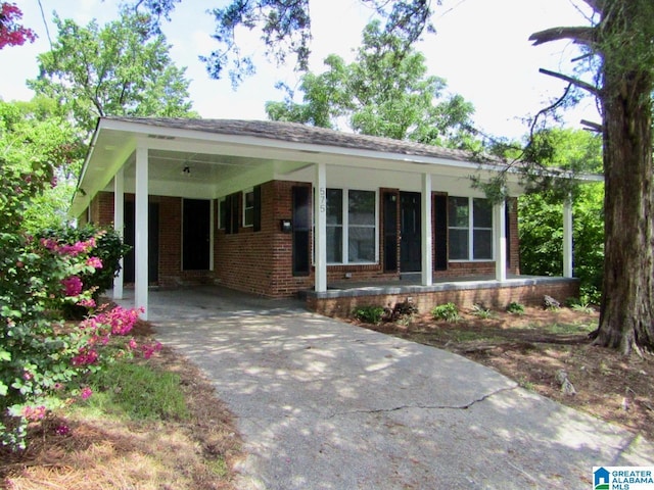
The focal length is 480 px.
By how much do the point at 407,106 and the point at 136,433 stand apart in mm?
23467

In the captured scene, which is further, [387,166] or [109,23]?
[109,23]

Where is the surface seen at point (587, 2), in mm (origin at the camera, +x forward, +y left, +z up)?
(6434, -3477, 3245)

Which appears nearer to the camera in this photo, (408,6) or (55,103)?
(408,6)

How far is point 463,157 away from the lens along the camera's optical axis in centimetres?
991

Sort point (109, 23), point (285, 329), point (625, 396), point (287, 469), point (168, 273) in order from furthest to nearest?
point (109, 23), point (168, 273), point (285, 329), point (625, 396), point (287, 469)

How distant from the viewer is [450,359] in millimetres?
5652

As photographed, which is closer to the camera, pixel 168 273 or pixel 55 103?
pixel 168 273

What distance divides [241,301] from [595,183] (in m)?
9.92

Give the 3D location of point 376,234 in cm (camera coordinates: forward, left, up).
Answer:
(1169, -120, 26)

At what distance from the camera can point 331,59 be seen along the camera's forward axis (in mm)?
25516

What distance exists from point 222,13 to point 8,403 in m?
6.42

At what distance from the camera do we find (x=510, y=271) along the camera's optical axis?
14.0 meters

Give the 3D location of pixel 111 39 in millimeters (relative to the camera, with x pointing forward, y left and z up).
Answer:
(23703, 10595, 10142)

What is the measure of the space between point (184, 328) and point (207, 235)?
6.61m

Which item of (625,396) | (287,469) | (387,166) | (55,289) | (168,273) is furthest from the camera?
(168,273)

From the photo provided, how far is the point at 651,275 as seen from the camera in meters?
6.49

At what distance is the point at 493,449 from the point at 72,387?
2.86 m

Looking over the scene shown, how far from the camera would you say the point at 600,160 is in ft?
26.0

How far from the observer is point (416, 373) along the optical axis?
5.09 m

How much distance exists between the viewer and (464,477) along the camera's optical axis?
3.12 meters

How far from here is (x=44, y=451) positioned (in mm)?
2709

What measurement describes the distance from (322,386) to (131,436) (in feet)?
6.10
